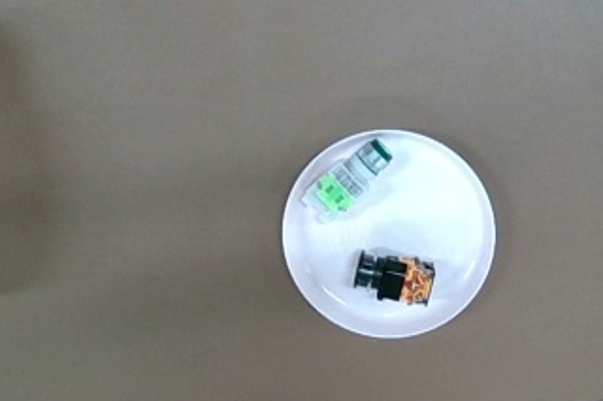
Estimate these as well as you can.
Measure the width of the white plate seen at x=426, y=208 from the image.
About 18.4cm, judging by the image.
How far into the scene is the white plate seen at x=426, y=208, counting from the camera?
The depth is 64.5cm.
